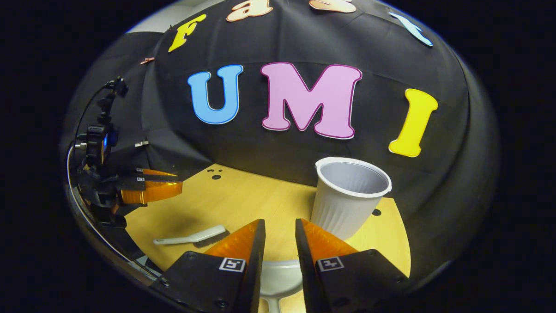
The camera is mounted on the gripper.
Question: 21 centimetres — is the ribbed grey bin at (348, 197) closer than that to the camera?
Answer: nope

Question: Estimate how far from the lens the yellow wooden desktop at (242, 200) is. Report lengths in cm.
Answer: 57.8 centimetres

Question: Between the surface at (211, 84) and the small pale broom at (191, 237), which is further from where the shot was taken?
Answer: the surface at (211, 84)

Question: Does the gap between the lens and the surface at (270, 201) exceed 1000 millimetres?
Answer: nope

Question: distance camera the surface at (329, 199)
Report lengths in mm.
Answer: 334 millimetres

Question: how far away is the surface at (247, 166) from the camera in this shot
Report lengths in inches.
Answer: 30.2 inches

